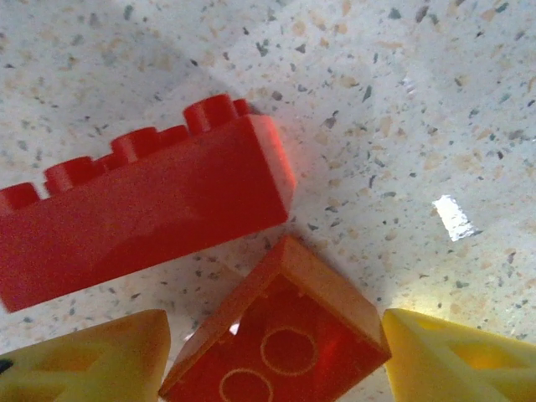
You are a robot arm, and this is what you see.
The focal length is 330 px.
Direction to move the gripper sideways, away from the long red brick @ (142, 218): right.
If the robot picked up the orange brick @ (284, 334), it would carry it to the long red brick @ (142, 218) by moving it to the left in the frame.
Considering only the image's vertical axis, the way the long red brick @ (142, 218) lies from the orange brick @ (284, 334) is up.
